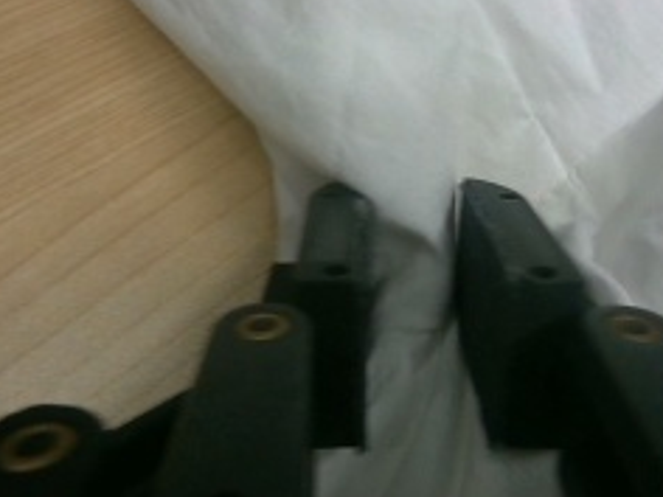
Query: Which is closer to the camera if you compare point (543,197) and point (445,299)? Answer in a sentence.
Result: It looks like point (445,299) is nearer.
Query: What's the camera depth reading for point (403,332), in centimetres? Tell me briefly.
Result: Depth: 9.5 cm.
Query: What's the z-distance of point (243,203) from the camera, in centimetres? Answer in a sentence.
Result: That's 11.9 cm.
